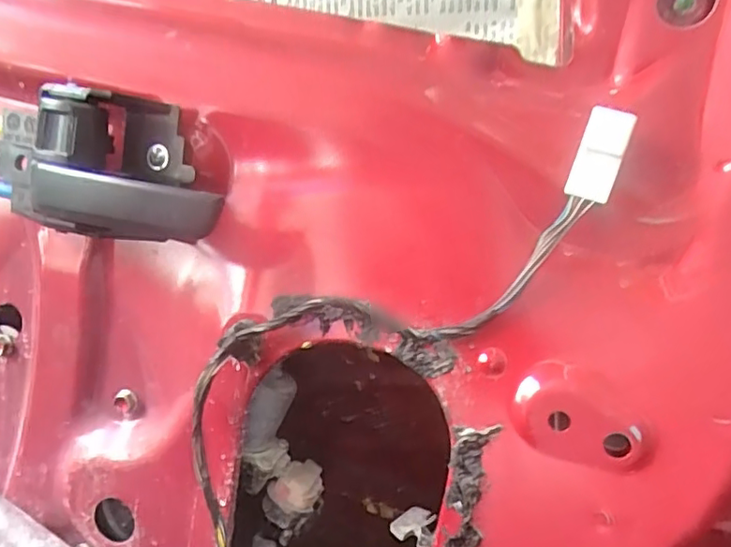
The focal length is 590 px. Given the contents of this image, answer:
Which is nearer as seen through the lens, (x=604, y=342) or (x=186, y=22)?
(x=604, y=342)

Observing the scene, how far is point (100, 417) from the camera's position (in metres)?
0.32

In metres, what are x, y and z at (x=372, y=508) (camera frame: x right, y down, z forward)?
(0.005, 0.156, 0.394)

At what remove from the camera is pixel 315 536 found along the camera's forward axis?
406mm

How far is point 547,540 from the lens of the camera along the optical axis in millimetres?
235

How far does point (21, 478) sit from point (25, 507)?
18 mm

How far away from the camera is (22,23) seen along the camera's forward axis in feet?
1.12

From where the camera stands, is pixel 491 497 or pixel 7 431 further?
pixel 7 431

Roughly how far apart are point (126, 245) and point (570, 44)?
0.762 ft

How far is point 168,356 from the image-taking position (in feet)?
1.05

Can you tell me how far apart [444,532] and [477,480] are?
27 millimetres

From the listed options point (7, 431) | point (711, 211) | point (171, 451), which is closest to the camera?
point (711, 211)

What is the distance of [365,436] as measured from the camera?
15.09 inches

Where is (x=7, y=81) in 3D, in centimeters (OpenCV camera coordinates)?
(-19.4, -10.4, 32.1)

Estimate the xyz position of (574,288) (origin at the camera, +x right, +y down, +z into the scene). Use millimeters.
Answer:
(86, 6, 243)

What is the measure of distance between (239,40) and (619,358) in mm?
227

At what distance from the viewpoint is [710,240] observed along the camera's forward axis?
0.758 feet

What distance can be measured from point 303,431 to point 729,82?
305 millimetres

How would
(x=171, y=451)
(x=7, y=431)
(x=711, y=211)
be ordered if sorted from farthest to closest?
(x=7, y=431), (x=171, y=451), (x=711, y=211)

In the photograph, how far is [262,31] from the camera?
0.29m

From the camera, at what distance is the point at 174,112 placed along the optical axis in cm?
28.6

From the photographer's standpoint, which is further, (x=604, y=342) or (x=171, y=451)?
(x=171, y=451)

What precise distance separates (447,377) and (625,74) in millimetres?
148
